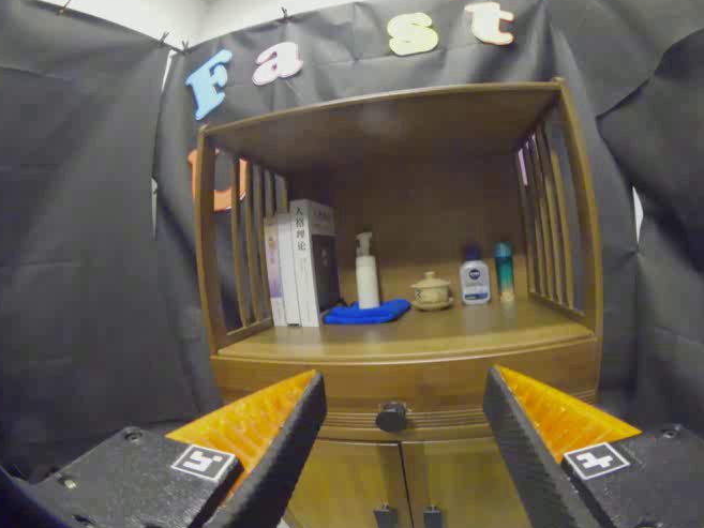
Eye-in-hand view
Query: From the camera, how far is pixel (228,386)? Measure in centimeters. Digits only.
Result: 47.1
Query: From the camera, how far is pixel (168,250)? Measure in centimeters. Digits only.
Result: 122.9
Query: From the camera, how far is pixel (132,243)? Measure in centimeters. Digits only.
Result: 110.7
